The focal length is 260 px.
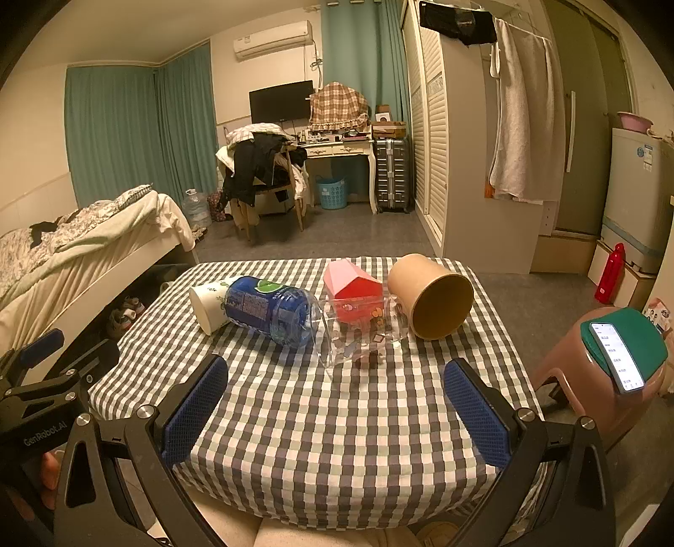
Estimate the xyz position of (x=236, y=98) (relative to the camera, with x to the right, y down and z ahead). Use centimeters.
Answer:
(-118.1, -216.6, 232.1)

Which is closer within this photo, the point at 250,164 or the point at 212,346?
the point at 212,346

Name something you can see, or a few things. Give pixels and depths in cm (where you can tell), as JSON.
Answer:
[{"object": "pink-red cup", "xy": [352, 282], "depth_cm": 30.1}, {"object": "clear glass cup", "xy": [362, 328]}, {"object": "checkered table", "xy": [337, 421], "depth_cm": 21.3}, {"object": "pink stool", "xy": [590, 379]}, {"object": "phone", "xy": [617, 356]}, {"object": "white paper cup", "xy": [209, 305], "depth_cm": 29.8}]

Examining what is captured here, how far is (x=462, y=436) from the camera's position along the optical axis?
0.180 metres

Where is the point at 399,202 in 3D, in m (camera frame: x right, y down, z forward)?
(0.586, -0.750, 2.305)

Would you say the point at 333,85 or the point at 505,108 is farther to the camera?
the point at 333,85

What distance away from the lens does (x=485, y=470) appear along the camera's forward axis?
5.74 inches

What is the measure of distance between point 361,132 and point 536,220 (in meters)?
1.834

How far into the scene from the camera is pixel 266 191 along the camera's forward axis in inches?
73.65

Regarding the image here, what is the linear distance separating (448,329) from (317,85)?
286.2 cm

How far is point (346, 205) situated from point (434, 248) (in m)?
1.317

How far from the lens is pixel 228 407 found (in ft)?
0.741

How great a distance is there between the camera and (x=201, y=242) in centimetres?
219.8

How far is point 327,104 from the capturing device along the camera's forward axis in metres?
2.167

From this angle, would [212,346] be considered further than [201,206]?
No

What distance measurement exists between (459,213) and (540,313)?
2.166 ft

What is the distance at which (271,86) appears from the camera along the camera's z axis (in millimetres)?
2202

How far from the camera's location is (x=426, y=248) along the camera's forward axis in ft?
5.503
